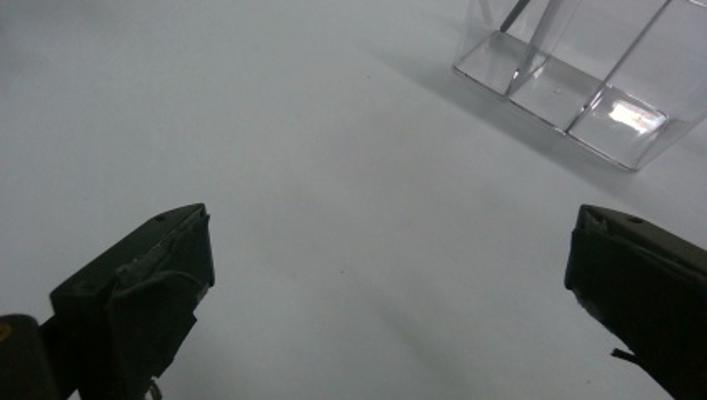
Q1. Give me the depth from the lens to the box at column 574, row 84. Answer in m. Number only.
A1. 0.235

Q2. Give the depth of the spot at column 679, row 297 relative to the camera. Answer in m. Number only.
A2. 0.063

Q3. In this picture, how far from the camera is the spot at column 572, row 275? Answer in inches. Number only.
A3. 3.4

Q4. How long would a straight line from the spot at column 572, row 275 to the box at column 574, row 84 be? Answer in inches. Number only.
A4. 7.8

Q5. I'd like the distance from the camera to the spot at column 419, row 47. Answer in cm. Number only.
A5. 25.7

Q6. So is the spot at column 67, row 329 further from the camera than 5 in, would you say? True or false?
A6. false

